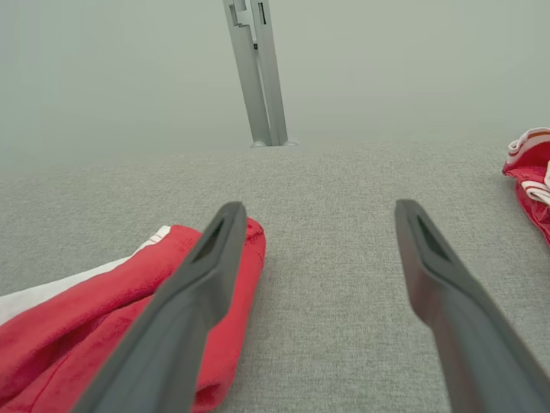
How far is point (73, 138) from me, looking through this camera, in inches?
33.8 inches

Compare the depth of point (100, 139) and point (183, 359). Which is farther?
point (100, 139)

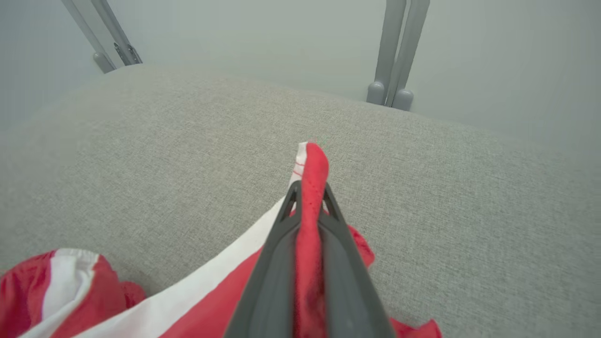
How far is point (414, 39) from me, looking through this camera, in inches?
18.3 inches

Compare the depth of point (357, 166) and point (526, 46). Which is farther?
point (526, 46)

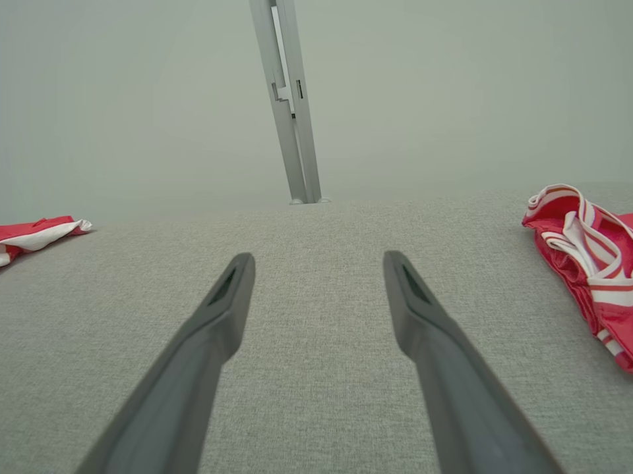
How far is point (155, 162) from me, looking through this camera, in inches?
31.0 inches

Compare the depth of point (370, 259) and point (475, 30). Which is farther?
point (475, 30)

